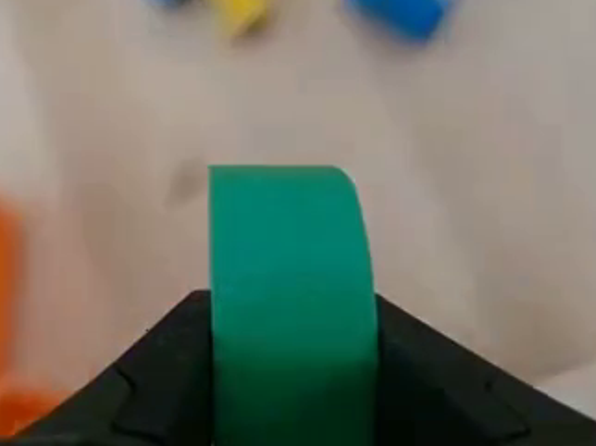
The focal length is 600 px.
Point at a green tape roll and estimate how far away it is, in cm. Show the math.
Position in the image: (284, 322)
Endpoints: (212, 331), (377, 328)
Size in pixels = √((377 - 212)² + (331 - 328)²) = 165 px
Physical size ≈ 2.4 cm
Distance = focal length · physical size / size in pixels = 600 · 2.4 / 165 = 8.7 cm
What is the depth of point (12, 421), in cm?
19.7
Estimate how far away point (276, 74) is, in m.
0.25
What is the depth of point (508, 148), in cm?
22.0
